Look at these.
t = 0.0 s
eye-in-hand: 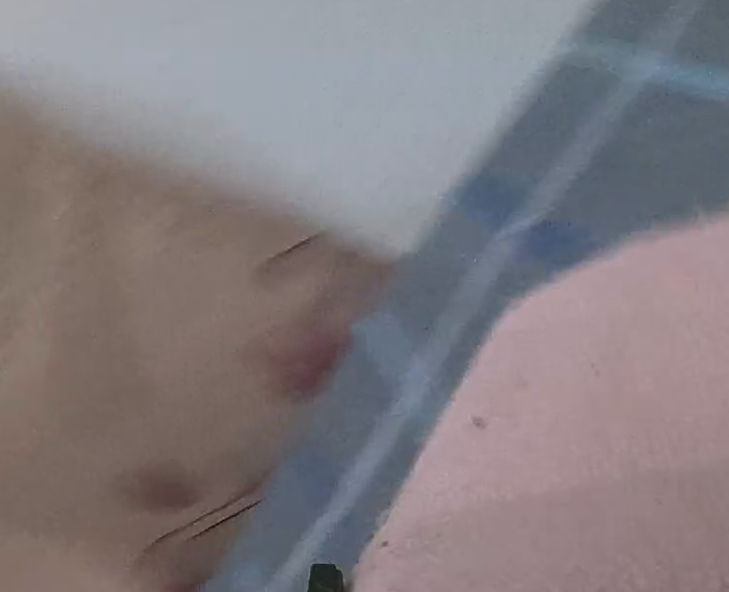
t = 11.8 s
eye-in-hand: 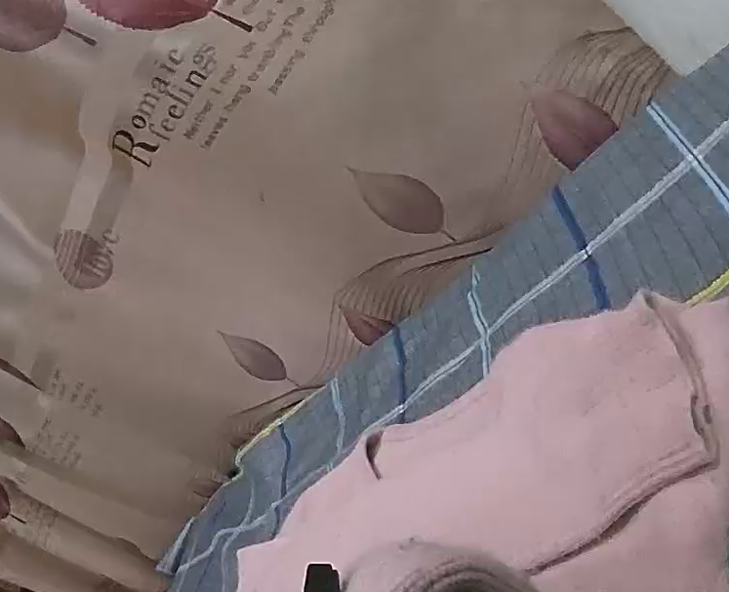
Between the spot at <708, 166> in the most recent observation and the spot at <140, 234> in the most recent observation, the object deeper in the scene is the spot at <140, 234> in the most recent observation.
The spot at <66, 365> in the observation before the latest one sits 14.1 inches from the camera.
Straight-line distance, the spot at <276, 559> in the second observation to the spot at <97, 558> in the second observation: 27.1 inches.
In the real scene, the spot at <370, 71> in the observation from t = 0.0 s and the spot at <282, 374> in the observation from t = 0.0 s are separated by 8.1 inches, point to point.
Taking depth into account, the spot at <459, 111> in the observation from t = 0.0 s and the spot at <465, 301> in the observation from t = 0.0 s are 4.7 inches apart.
